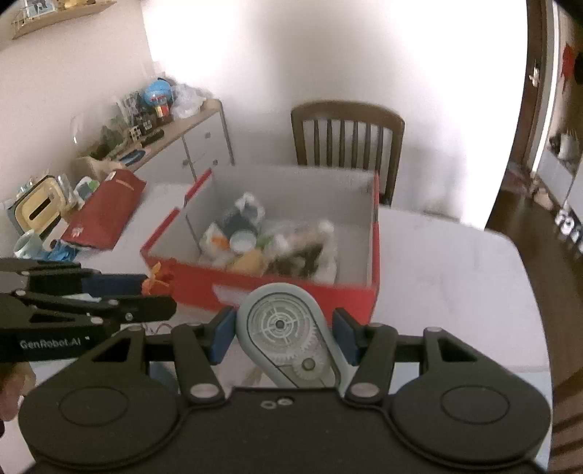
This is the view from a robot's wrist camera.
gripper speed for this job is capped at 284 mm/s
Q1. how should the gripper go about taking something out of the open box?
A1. from above, gently, clearing the sides

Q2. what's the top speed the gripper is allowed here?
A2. the gripper can go up to 284 mm/s.

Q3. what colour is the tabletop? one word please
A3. white

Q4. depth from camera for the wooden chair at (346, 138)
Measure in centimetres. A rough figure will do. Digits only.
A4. 104

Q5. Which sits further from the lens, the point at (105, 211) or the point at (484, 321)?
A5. point at (105, 211)

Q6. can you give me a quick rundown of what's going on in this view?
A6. a black gripper reaches in over a white table where an open box holds a pile of small items. there's a chair behind the table and a cluttered counter off to the left. a rounded object with a pale face sits in front of the box, near the gripper.

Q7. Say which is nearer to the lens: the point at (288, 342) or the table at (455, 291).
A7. point at (288, 342)

